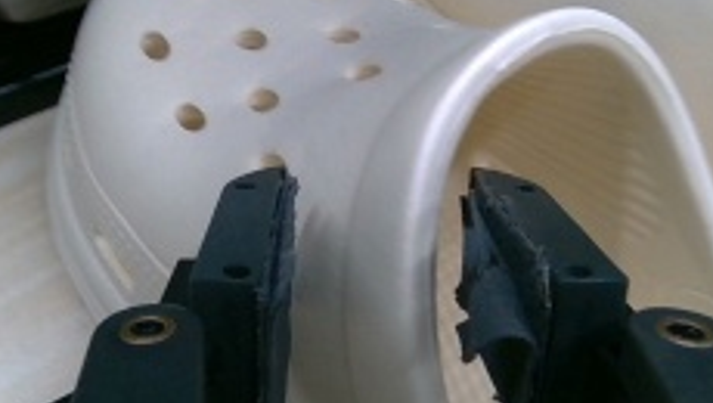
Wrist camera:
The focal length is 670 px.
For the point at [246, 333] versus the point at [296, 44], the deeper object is the point at [296, 44].
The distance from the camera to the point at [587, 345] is 3.0 inches.
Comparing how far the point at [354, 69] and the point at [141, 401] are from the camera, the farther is the point at [354, 69].
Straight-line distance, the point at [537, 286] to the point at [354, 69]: 2.7 inches.
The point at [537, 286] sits 3.1 inches from the camera.
